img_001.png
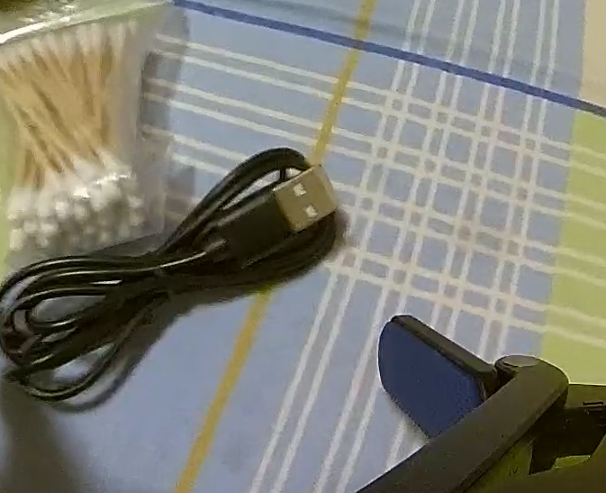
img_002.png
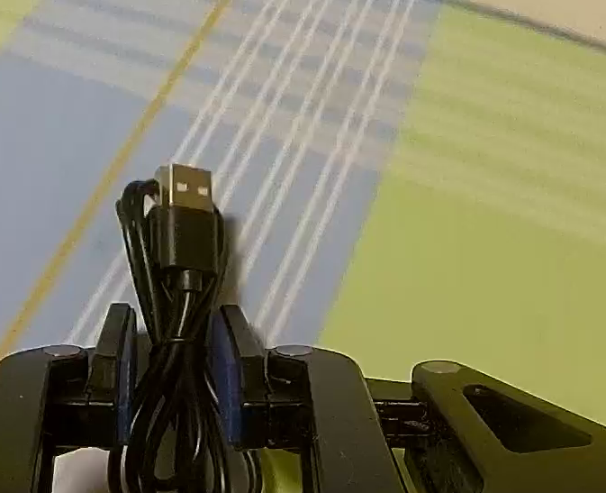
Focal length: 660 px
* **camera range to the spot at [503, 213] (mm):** 189
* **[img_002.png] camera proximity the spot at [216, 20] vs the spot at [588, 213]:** spot at [588, 213]
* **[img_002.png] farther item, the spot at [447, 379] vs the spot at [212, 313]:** spot at [212, 313]
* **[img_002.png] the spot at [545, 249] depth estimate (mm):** 184
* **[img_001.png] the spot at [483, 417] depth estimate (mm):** 85
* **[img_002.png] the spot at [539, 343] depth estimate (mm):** 173
